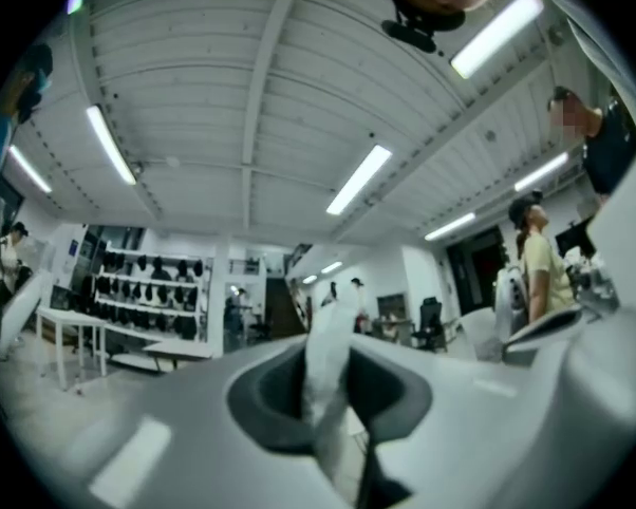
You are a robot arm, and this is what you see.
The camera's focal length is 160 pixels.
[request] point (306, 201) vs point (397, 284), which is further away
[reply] point (397, 284)
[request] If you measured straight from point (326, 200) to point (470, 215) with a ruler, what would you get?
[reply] ~2.87 metres
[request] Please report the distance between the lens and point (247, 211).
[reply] ~2.57 metres
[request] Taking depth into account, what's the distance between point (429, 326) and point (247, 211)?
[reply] ~4.11 metres
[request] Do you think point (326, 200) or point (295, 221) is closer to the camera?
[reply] point (326, 200)
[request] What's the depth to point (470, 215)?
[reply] ~2.34 metres
